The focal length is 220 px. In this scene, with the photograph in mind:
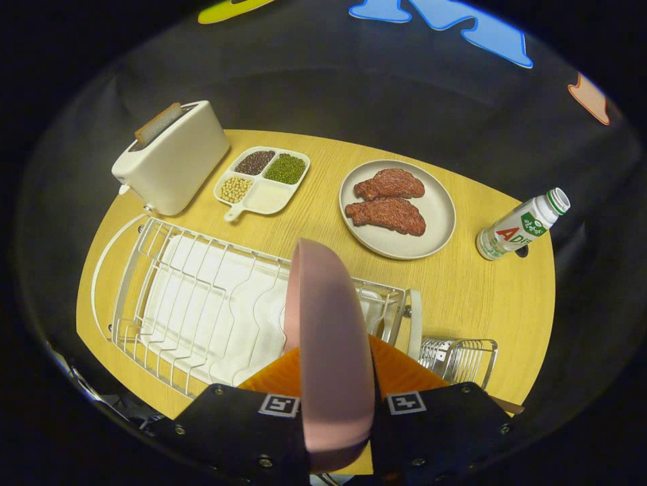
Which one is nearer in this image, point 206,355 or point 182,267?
point 206,355

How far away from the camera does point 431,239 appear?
32.5cm

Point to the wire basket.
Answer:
(458, 358)

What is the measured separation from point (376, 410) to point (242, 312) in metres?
0.27

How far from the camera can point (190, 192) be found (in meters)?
0.37

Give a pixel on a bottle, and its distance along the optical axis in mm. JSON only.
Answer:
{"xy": [522, 226], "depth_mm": 214}

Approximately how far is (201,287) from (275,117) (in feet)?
1.49

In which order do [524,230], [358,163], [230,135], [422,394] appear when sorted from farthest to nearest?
[230,135], [358,163], [524,230], [422,394]

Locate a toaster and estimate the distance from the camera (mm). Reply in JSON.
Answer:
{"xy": [172, 158], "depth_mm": 289}

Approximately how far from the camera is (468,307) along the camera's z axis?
0.922 feet

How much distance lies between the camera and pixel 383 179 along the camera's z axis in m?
0.37

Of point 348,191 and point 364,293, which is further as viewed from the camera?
point 348,191

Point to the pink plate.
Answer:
(327, 338)

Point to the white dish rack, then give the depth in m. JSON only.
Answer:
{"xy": [203, 304], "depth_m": 0.291}

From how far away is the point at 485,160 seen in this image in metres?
0.36

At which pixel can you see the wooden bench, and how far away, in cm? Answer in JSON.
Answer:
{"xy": [479, 296], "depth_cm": 28.8}

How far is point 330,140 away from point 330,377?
1.670ft

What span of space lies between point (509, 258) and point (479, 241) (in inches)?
3.67

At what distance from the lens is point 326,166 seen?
0.42 metres

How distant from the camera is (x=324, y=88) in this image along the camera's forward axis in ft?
1.13

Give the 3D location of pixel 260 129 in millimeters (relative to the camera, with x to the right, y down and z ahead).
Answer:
(-171, -340, 491)

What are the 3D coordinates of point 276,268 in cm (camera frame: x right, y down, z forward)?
(-6.8, 4.1, 31.2)

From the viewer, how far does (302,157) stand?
1.353ft
